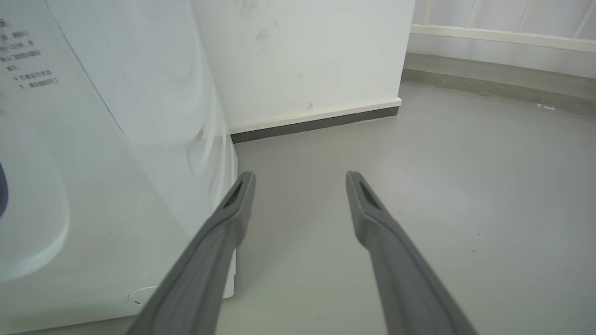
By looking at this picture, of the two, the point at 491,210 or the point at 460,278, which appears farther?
the point at 491,210

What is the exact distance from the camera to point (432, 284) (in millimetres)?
63

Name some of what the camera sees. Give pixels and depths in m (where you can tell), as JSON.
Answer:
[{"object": "cream rail", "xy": [503, 36], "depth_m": 1.093}, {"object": "dark grey skirting strip", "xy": [317, 122], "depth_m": 0.938}, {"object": "grey base band", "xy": [489, 79]}, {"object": "white wall", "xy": [302, 56], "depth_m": 0.772}]

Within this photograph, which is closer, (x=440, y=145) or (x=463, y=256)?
(x=463, y=256)

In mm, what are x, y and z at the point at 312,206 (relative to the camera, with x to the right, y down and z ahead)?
(44, 118, 665)

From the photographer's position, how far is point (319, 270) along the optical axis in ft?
1.713

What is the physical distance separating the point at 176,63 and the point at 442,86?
4.104 ft

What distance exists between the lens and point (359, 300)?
0.466m

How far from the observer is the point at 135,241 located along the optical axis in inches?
11.64

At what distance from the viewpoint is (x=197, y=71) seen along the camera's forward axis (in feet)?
1.714

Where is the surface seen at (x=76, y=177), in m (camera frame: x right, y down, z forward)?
(-0.217, 0.012, 0.220)

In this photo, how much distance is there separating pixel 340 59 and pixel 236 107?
1.338 feet

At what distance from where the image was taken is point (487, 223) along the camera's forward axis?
1.878 ft

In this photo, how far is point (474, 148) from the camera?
0.791m

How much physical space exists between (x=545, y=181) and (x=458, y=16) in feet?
3.223

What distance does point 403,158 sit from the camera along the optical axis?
78.5cm

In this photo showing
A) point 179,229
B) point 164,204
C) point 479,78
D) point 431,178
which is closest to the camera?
point 164,204

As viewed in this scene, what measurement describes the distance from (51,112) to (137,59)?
0.108 m
